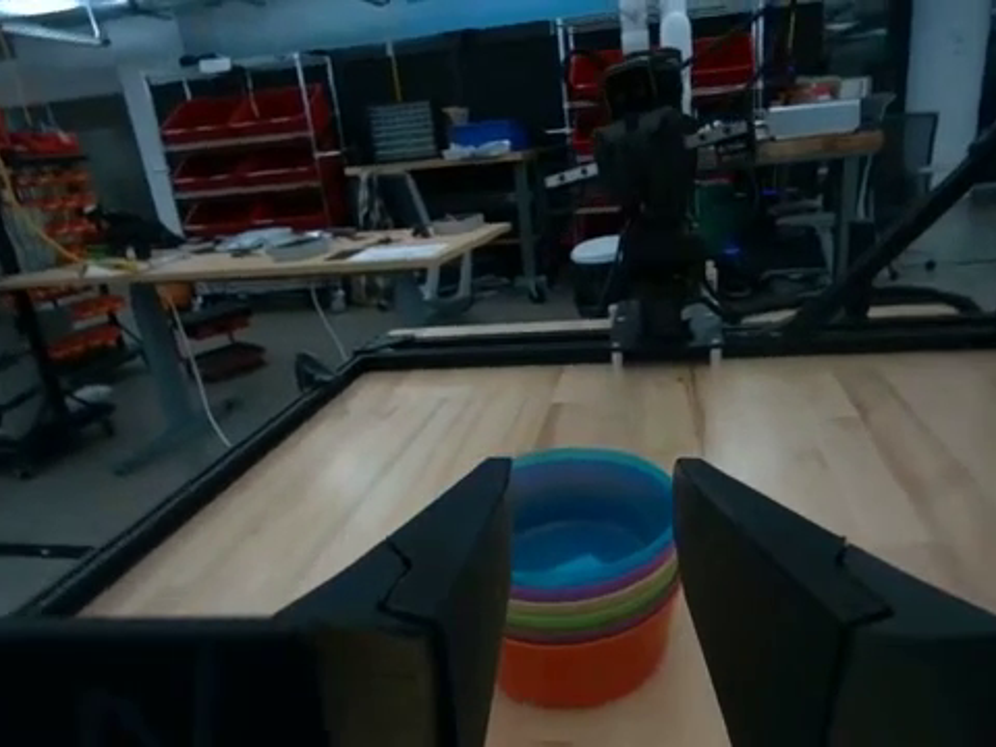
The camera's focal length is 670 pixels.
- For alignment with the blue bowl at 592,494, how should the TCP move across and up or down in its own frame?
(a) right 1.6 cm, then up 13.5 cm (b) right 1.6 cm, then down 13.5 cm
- b
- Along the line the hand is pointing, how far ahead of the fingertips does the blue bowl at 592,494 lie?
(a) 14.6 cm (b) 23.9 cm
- b
